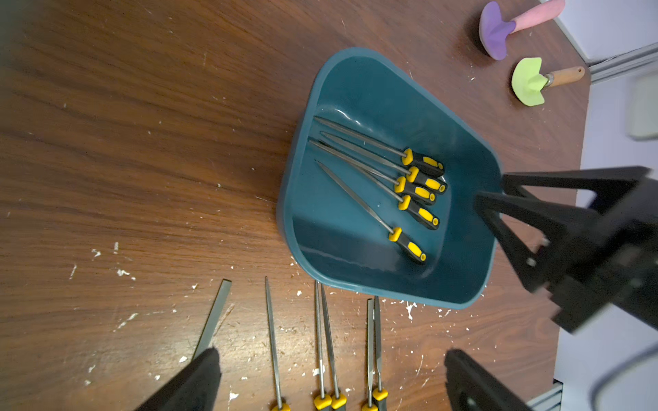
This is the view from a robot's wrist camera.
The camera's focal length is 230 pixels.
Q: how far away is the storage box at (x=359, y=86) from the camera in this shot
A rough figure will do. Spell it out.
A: Twenty-one centimetres.
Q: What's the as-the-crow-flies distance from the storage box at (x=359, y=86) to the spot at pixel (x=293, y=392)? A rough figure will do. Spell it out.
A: Twenty-eight centimetres.
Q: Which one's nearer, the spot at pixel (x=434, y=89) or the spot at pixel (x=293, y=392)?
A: The spot at pixel (x=293, y=392).
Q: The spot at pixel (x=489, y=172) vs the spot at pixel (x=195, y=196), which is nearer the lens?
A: The spot at pixel (x=195, y=196).
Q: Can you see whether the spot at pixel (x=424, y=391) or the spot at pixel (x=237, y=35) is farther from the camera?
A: The spot at pixel (x=424, y=391).
